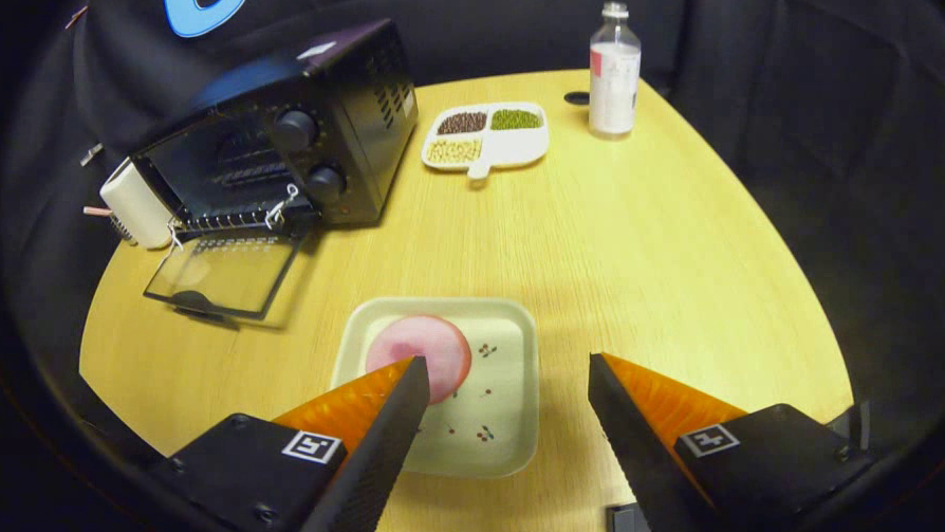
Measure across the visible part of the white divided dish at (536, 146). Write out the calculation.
True size ≈ 15.3 cm
Edge pixels: (424, 146), (547, 136)
Size in the image = √((547 − 424)² + (146 − 136)²) = 123 px
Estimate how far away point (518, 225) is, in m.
0.320
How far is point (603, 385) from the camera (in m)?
0.118
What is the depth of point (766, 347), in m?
0.198
